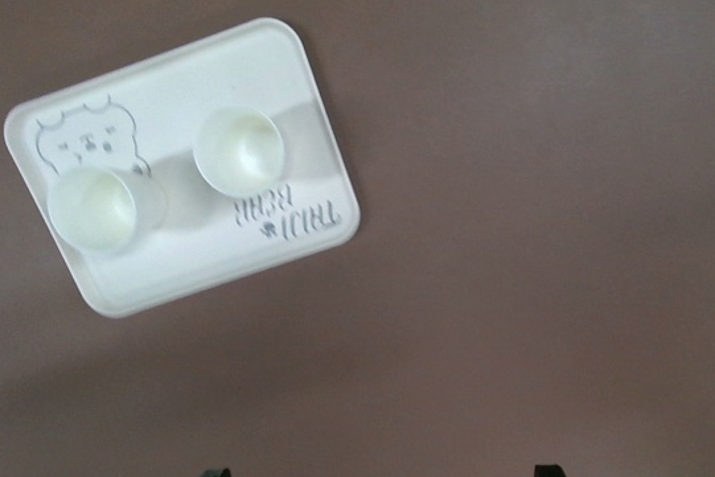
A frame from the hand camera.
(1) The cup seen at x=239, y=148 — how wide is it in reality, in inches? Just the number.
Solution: 3.4
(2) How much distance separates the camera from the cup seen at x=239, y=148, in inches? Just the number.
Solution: 20.0
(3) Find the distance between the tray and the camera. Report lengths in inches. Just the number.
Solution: 19.8
